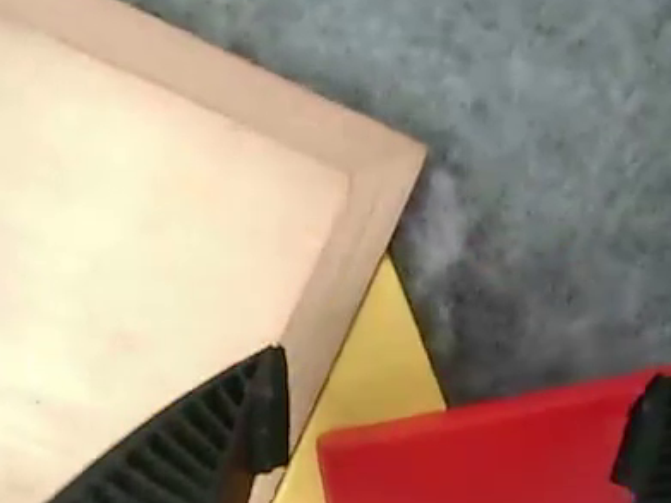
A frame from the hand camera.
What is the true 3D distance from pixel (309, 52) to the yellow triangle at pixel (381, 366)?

0.065 m

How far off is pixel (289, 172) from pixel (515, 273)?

0.050 m

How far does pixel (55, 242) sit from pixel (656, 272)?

0.122 m

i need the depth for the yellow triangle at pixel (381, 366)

0.155 m

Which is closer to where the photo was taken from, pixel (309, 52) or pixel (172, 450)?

Pixel (172, 450)

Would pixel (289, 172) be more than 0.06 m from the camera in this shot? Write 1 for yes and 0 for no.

1

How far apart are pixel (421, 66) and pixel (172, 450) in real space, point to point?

0.092 m

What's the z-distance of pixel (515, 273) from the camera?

0.158 m

